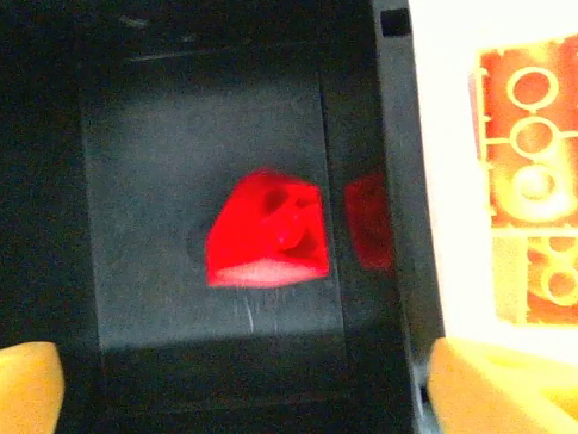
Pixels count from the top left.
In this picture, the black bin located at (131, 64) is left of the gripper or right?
left
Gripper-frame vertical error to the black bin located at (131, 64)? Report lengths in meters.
up 0.036
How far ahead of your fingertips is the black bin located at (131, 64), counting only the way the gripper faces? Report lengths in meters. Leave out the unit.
0.124
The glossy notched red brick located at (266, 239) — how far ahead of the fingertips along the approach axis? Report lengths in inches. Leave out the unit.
2.7
